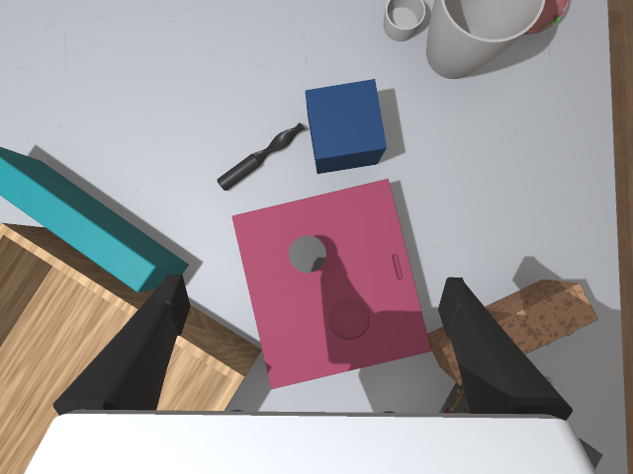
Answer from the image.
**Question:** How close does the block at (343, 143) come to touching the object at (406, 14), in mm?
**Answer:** 60 mm

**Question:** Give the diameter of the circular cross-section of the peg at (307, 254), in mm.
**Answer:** 26 mm

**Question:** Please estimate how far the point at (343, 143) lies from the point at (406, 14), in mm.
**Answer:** 146 mm

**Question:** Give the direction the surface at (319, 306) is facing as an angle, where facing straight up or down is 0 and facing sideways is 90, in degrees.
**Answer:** 0 deg

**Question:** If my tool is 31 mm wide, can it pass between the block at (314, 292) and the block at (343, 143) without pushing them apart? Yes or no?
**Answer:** no

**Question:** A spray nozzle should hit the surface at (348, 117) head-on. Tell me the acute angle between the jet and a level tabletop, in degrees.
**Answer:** 90 deg

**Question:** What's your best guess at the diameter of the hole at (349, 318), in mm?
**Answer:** 31 mm

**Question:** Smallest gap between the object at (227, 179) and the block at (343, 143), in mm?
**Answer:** 4 mm

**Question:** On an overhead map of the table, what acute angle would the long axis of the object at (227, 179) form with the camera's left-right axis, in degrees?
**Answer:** 37 deg

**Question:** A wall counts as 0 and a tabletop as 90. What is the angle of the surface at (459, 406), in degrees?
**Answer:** 0 deg

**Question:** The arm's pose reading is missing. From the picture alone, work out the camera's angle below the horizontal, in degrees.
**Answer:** 87 deg

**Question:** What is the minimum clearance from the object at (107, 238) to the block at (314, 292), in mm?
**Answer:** 50 mm

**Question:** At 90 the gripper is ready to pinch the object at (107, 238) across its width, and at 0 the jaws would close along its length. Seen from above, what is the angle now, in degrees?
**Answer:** 34 deg

